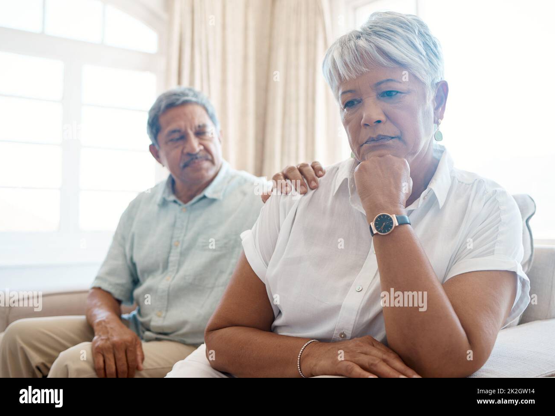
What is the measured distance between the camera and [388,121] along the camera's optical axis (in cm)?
104

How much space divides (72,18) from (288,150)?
1.66 m

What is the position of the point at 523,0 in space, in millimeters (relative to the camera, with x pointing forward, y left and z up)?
(2409, -1240, 1047)

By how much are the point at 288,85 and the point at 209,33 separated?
650 millimetres

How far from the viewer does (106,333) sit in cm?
152

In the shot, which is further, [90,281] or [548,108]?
[90,281]

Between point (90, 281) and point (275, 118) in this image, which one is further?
point (275, 118)

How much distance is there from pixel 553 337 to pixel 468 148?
5.51ft

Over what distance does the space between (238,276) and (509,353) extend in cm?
62

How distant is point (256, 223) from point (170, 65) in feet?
7.46

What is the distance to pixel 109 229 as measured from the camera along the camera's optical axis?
3265 mm

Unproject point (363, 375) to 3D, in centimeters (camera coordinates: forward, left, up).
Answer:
(85, -15, -30)

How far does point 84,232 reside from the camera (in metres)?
3.17

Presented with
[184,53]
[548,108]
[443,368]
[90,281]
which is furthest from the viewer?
[184,53]

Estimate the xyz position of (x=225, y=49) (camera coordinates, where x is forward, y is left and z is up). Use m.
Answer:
(3.42, 0.37, 1.14)

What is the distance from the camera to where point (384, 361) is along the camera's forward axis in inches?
34.6

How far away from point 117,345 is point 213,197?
23.6 inches

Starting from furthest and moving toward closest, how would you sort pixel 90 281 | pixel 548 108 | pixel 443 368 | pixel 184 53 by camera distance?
pixel 184 53 → pixel 90 281 → pixel 548 108 → pixel 443 368

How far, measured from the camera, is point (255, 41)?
363 centimetres

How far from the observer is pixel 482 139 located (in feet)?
8.40

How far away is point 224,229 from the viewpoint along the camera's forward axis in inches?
66.4

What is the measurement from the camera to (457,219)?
1.02m
